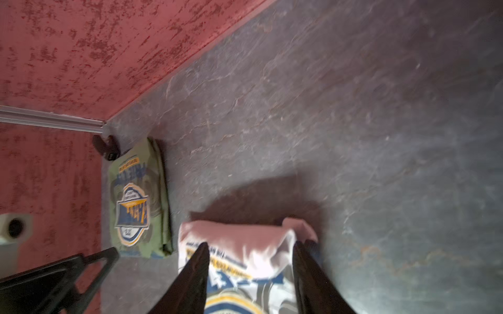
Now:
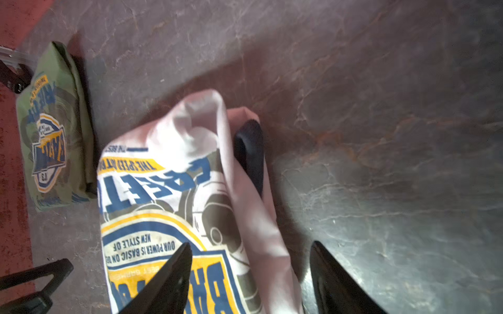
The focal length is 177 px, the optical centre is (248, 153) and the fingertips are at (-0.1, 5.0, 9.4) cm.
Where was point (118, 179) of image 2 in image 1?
[213, 271]
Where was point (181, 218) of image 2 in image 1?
[259, 308]
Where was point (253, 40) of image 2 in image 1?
[305, 165]
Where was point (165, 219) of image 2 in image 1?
[246, 305]
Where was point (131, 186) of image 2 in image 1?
[221, 277]
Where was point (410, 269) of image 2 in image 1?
out of view
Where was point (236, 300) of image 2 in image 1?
out of view
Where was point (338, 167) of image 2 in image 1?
[381, 277]
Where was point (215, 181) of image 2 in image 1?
[288, 289]
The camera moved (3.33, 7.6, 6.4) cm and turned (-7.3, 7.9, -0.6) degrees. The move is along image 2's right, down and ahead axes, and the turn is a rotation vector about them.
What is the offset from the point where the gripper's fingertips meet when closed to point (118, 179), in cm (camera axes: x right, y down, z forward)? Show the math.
In image 1: (213, 271)
Lens distortion: small
With the camera's turn undone = (213, 271) rotated by (7.3, -7.9, 0.6) degrees = (189, 244)
Disparity in x = 189 - 118 = 71 px
Pixels from centre = 189 - 248 = -59 px
Depth = (focal length * move right - pixels from centre * move ahead) / disparity = (177 * 3.33 - (-59) * 6.4) / 71 = (589.41 - (-377.6)) / 71 = 967.01 / 71 = 13.6 cm
Right of the camera = (x - centre x) * depth / focal length = (118 - 248) * 13.6 / 177 = -10.0 cm
Down from the camera = (y - centre y) * depth / focal length = (179 - 153) * 13.6 / 177 = 2.0 cm
From the fingertips = (right, down, depth) - fingertips = (-10.0, 2.0, 13.6) - (-0.1, 5.0, 9.4) = (-9.9, -3.0, 4.2) cm
Between the fingers? no
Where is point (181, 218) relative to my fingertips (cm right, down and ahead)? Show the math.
In image 1: (259, 308)
Lens distortion: small, but non-square pixels can throw off triangulation
Depth by eye: about 12.2 cm
Right of the camera: about -4.6 cm
Down from the camera: about 4.2 cm
From the fingertips = (right, down, depth) - fingertips = (-4.6, 4.2, 12.2) - (-0.1, 5.0, 9.4) = (-4.5, -0.8, 2.8) cm
Between the fingers? no
